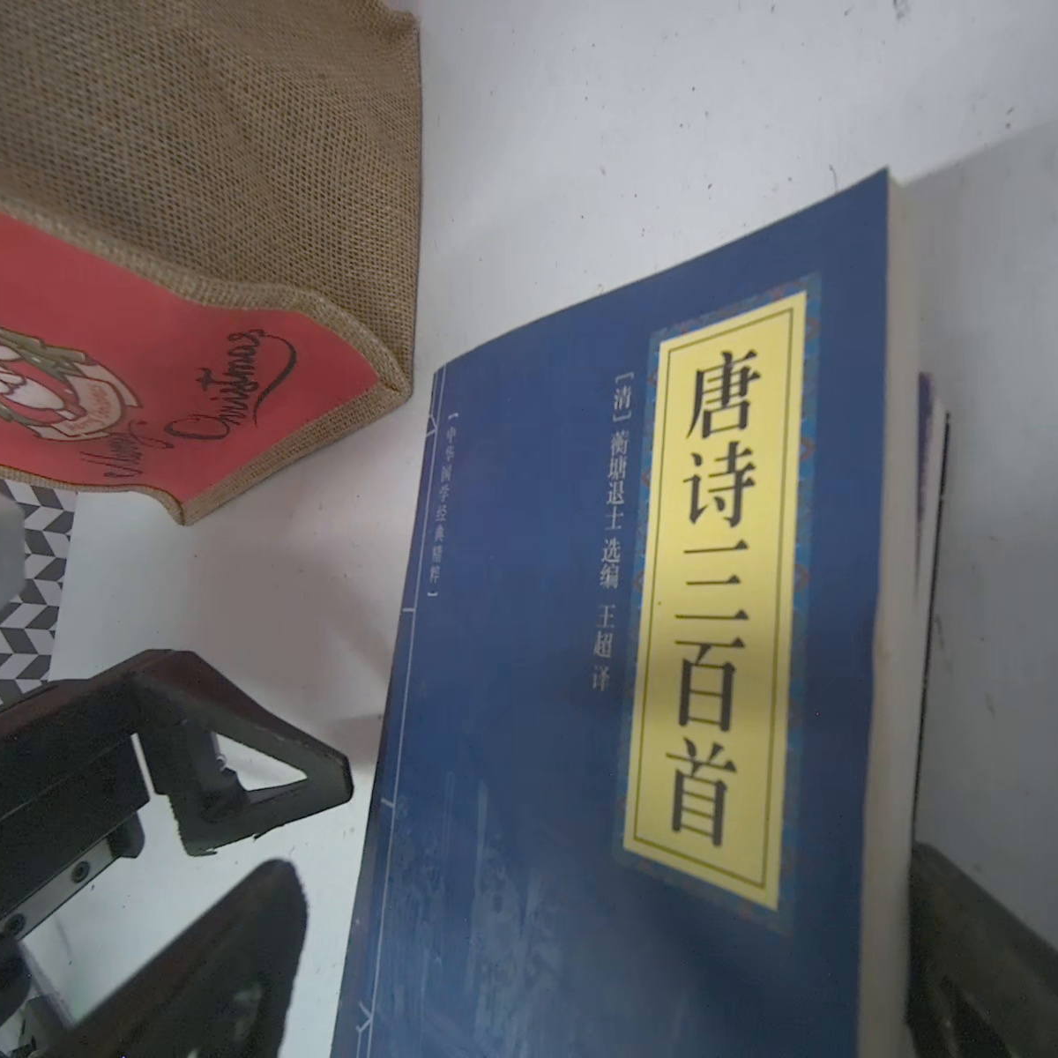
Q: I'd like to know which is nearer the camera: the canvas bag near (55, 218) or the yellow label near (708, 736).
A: the yellow label
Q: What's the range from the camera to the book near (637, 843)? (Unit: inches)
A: 4 in
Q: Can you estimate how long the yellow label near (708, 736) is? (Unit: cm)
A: 9 cm
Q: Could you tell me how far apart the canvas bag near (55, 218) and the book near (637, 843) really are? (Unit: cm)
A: 21 cm
